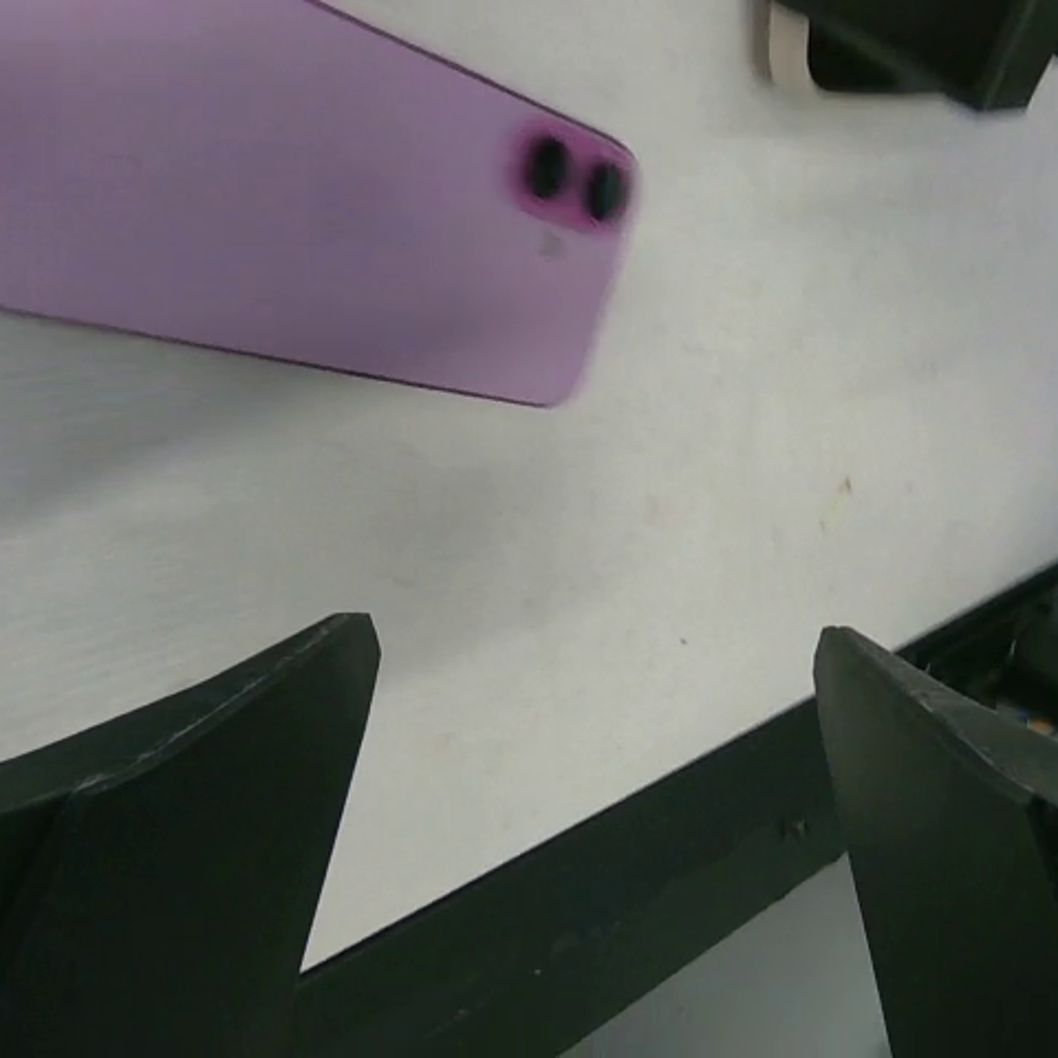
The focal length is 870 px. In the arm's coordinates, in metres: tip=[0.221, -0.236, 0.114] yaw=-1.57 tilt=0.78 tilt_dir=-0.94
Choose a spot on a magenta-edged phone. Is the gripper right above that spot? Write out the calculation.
Magenta-edged phone: at (261, 177)
Going straight down, the gripper lands at: (368, 473)
Error right in the image: about -0.016 m
Error up in the image: about 0.070 m
Image right, in the arm's axes = (cos(yaw), sin(yaw)) = (cos(-1.57), sin(-1.57)) = (0.001, -1.000)
Image up, in the arm's axes = (-sin(yaw), cos(yaw)) = (1.000, 0.001)
Move = error right * image right + error up * image up = -0.016 * (0.001, -1.000) + 0.070 * (1.000, 0.001) = (0.070, 0.016) m
Target = tip + move = (0.221, -0.236) + (0.070, 0.016) = (0.291, -0.220) m
Length of the move = sqrt(0.070^2 + 0.016^2) = 0.072 m
Lined up (within 0.02 m)? 0.072 >= 0.02, so no
